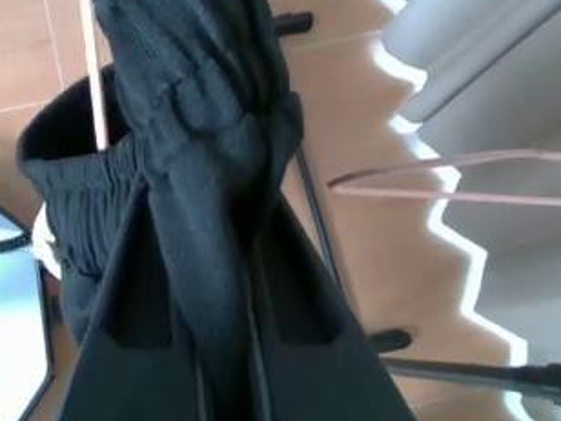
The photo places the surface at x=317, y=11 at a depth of 1.52 m.
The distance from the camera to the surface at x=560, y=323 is 1.35 m.
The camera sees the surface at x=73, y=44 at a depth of 1.33 m.
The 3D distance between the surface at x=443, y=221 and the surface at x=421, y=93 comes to 0.30 m.
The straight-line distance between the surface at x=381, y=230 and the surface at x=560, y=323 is 0.39 m.
